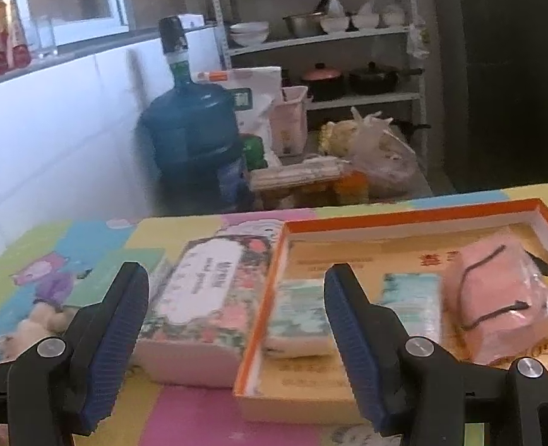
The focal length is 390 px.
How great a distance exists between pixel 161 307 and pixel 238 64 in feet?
6.431

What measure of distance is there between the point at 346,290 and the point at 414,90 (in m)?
1.985

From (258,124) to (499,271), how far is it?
1181mm

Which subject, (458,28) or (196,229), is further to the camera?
(458,28)

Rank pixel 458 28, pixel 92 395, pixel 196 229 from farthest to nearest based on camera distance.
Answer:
1. pixel 458 28
2. pixel 196 229
3. pixel 92 395

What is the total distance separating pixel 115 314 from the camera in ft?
0.301

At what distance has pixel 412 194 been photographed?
1.086m

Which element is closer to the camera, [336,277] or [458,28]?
[336,277]

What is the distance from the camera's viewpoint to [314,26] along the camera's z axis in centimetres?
180.5

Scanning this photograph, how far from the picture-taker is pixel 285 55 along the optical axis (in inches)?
79.64

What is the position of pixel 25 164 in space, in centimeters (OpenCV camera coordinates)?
(-44.6, -9.3, 59.4)

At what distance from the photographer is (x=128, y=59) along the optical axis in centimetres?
96.8

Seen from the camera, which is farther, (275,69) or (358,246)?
(275,69)

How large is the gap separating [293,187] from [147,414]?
2.783 ft

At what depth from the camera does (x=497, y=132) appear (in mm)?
1679

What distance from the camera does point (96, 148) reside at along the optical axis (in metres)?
0.821

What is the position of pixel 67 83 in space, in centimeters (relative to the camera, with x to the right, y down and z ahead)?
(-43.9, -28.8, 70.9)

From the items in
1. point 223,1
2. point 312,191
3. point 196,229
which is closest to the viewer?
point 196,229

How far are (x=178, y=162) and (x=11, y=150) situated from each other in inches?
20.71

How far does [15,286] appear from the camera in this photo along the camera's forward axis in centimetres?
43.7

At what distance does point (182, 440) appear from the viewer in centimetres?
24.1

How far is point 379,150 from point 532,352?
91.7cm

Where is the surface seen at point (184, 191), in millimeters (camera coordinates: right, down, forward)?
(-256, -89, 1088)
